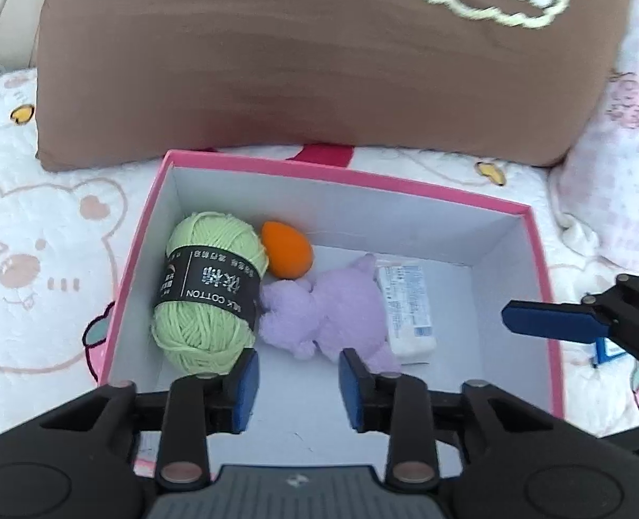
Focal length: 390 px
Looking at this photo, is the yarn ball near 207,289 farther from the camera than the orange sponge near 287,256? No.
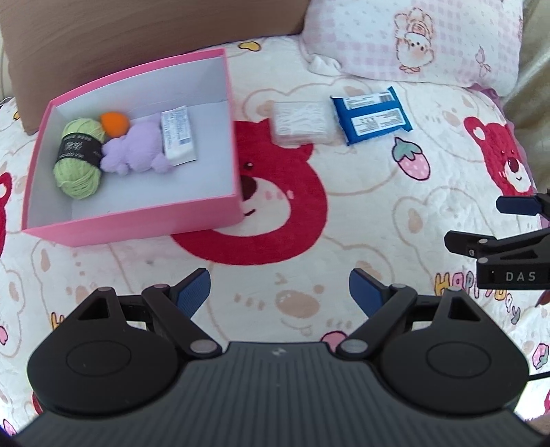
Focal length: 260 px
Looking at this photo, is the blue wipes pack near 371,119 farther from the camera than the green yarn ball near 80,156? Yes.
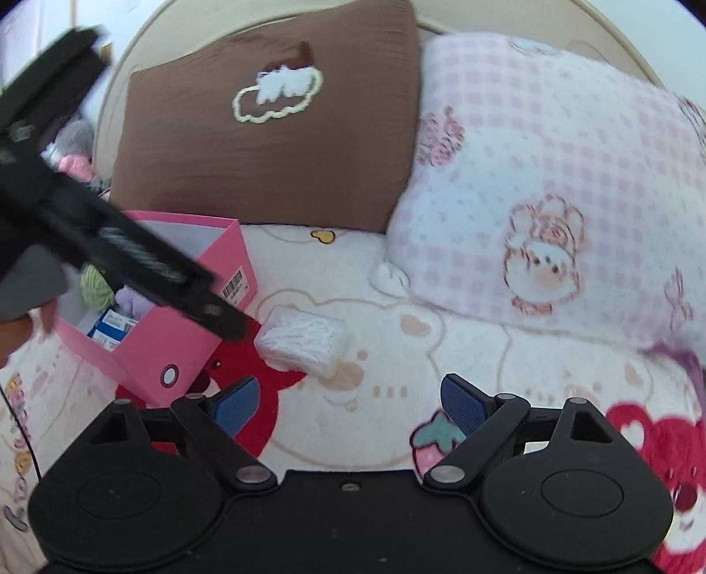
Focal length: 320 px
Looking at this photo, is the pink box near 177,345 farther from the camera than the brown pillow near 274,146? No.
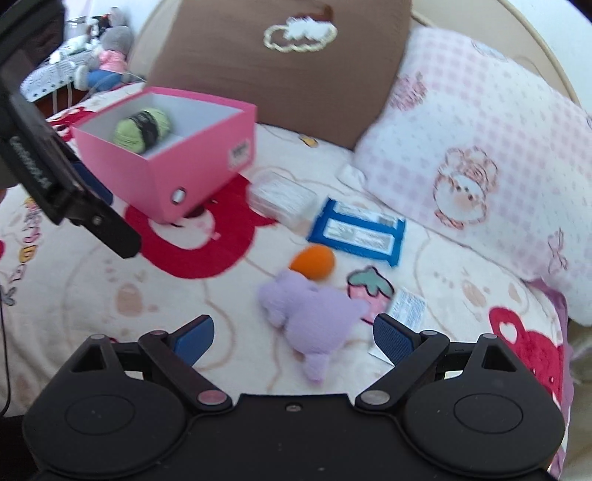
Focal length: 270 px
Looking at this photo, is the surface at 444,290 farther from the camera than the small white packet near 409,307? Yes.
